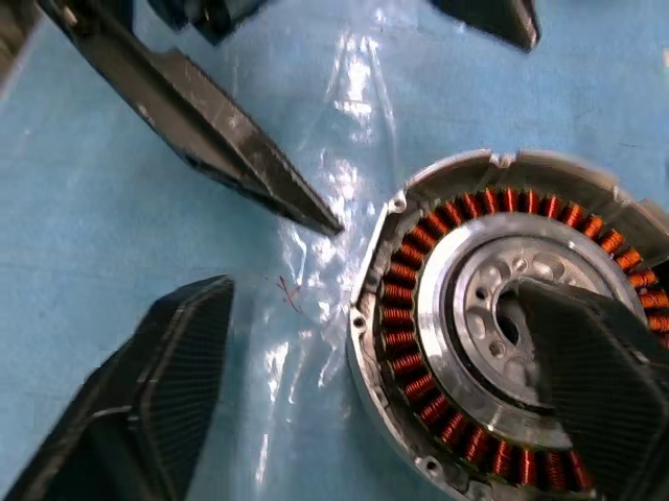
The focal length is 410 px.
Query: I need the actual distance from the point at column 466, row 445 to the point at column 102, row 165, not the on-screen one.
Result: 154 millimeters
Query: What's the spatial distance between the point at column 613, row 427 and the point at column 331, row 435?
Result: 75 millimeters
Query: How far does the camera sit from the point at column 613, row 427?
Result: 68 millimeters
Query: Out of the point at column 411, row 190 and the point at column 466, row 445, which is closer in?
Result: the point at column 466, row 445
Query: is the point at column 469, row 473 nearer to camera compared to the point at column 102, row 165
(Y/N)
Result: Y
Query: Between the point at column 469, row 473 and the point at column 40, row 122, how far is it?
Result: 192 millimeters
